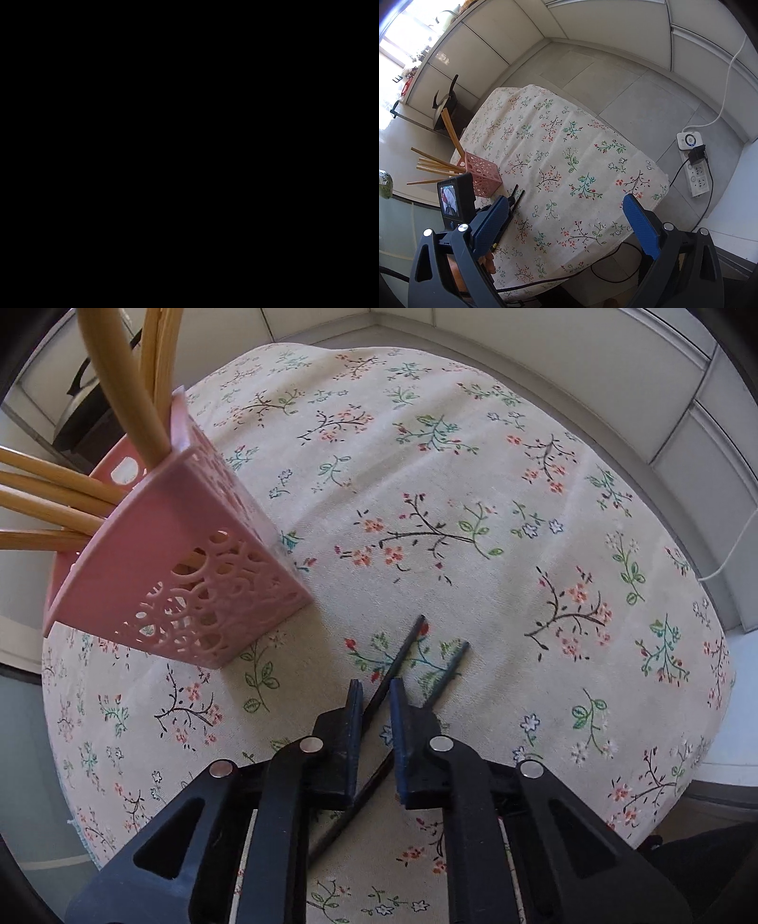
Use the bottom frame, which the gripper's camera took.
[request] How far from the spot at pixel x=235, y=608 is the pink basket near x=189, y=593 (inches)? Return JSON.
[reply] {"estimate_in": 1.0}
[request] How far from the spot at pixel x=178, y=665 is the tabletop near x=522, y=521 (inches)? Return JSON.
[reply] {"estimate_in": 8.4}
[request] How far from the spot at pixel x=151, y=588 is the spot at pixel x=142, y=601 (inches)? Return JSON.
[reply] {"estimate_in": 0.3}
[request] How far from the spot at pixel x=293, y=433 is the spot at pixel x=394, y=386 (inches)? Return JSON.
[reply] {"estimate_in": 3.7}
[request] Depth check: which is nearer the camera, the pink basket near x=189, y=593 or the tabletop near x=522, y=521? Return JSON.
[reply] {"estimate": "pink basket"}
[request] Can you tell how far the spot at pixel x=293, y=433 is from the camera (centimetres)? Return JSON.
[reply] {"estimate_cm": 18.3}
